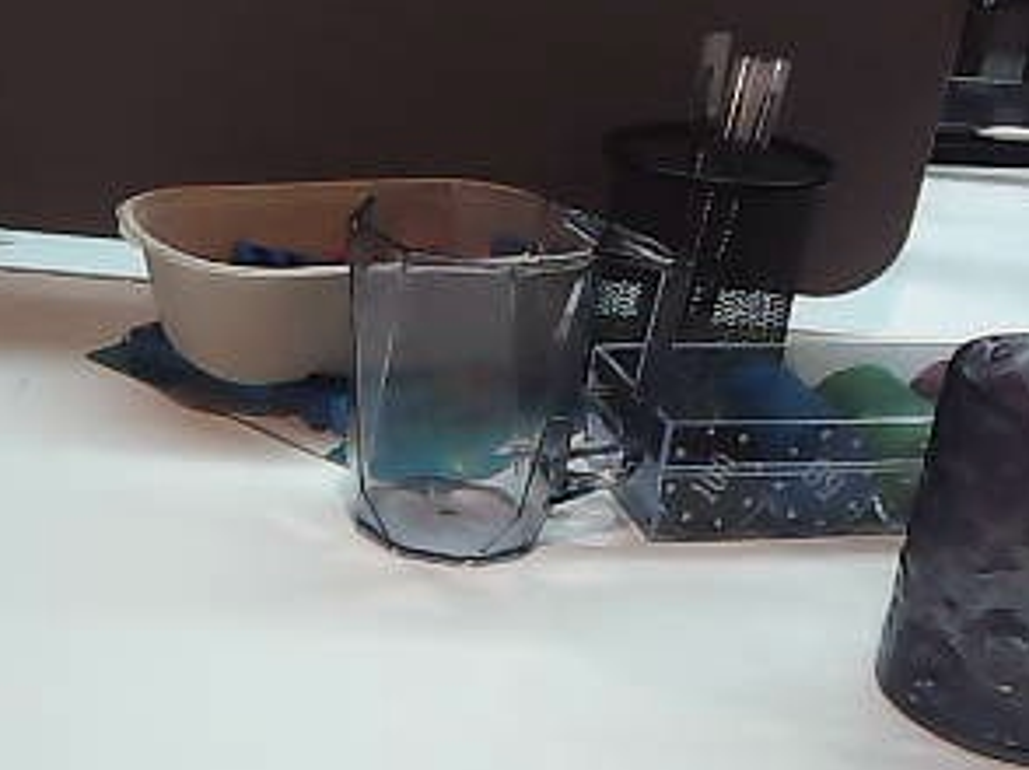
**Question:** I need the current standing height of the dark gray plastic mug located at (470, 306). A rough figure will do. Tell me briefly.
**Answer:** I'd say 96 millimeters.

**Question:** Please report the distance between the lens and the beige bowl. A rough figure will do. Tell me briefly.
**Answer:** 572 millimeters from the camera.

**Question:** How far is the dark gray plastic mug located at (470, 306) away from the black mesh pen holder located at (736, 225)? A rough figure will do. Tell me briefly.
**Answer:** That's roughly 178 millimeters.

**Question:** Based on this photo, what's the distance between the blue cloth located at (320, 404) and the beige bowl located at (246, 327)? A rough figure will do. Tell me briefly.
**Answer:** It's about 41 millimeters.

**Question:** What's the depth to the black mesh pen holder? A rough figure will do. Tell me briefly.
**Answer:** 604 millimeters, roughly.

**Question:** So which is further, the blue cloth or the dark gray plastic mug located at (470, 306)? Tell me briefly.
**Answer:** The blue cloth lies farther out.

